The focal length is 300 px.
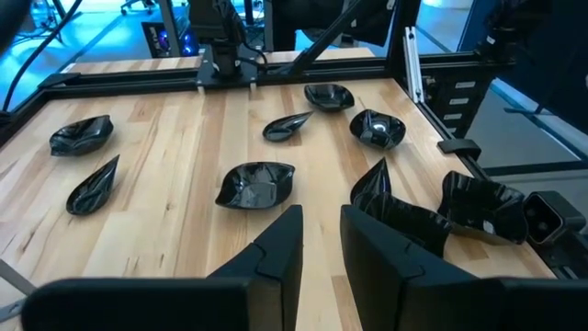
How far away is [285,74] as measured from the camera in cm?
62.8

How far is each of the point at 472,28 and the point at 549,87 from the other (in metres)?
0.96

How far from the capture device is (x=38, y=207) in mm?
384

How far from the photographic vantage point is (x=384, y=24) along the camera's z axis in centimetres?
206.6

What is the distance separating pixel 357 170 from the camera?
43.0cm

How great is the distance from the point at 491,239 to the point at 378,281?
326mm

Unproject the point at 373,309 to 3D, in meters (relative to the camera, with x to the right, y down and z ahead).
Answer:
(0.020, 0.035, 0.075)

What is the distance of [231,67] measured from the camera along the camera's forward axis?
60.3 centimetres

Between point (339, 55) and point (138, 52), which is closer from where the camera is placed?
point (339, 55)

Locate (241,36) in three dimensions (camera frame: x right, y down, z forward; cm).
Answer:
(-10.5, -25.4, 57.1)

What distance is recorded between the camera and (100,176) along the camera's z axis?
40.0 cm

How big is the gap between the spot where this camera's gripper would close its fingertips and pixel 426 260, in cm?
4.8

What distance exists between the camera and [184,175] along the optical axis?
427 mm

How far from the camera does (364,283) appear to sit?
0.264 ft

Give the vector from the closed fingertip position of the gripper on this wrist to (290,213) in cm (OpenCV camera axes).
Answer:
(-1.2, -0.4, -1.3)

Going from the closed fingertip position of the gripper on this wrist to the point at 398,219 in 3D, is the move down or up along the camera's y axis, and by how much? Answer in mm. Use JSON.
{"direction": "down", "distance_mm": 39}

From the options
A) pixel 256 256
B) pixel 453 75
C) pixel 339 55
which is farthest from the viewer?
pixel 339 55

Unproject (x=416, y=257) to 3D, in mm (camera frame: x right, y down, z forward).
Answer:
(27, 20, 66)

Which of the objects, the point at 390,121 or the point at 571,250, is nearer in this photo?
the point at 571,250

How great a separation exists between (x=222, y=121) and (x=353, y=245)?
18.82 inches

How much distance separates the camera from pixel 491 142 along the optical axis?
1.96 meters

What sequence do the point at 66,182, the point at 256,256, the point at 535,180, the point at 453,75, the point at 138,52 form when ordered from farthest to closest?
the point at 138,52, the point at 535,180, the point at 453,75, the point at 66,182, the point at 256,256

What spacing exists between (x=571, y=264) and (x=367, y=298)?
0.35 metres

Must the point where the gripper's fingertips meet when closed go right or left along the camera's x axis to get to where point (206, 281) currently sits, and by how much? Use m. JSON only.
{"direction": "left", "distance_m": 0.021}

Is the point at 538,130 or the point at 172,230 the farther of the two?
the point at 538,130

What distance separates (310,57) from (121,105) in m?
0.39

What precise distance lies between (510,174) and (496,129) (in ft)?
1.64
